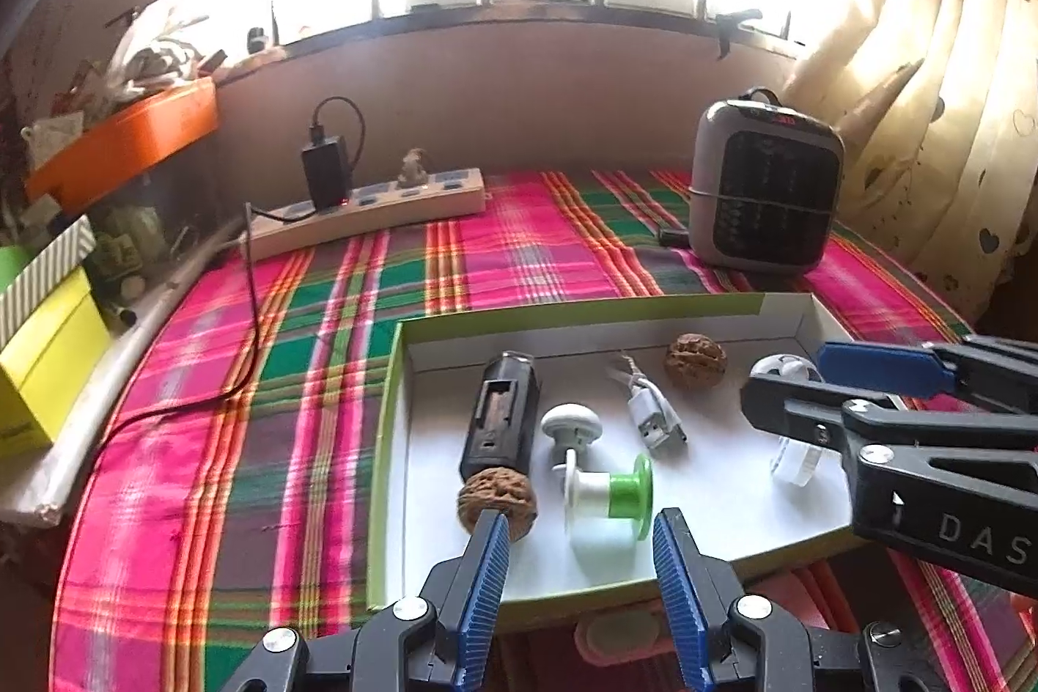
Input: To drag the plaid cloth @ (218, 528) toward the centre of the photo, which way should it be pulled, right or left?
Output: right
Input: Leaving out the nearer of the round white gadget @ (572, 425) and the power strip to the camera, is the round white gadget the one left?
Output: no
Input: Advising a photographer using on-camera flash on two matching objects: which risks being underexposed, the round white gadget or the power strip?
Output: the power strip
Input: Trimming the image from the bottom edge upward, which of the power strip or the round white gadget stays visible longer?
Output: the power strip
